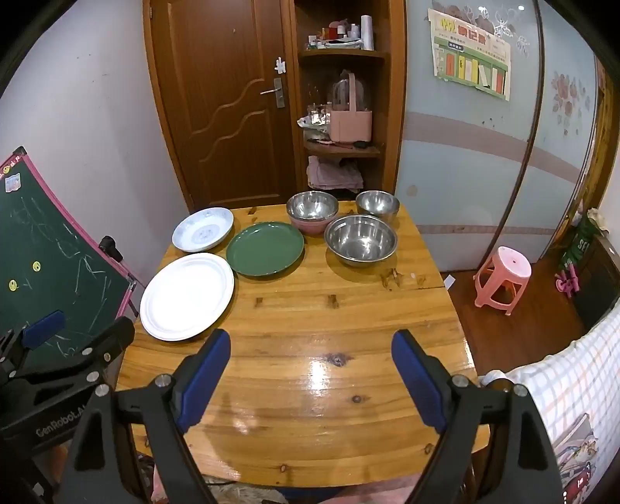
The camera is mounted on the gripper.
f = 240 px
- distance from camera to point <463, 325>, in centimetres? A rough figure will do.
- 107 centimetres
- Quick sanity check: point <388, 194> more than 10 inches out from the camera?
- yes
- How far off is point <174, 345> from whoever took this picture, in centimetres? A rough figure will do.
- 38 centimetres
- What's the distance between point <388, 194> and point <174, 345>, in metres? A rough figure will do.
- 0.60 metres
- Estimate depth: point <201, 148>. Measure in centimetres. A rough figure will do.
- 132 centimetres
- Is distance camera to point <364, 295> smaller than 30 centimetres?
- no
